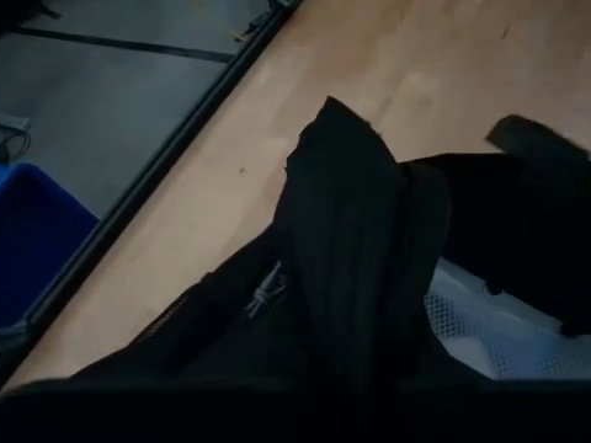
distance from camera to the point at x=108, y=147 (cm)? About 206.0 cm.
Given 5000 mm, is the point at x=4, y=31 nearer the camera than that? Yes.
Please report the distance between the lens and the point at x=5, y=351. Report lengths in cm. About 37.9 cm.
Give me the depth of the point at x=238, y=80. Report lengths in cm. About 56.7 cm.
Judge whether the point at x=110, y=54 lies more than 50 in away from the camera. Yes.
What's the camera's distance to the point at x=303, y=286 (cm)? About 9.2 cm.
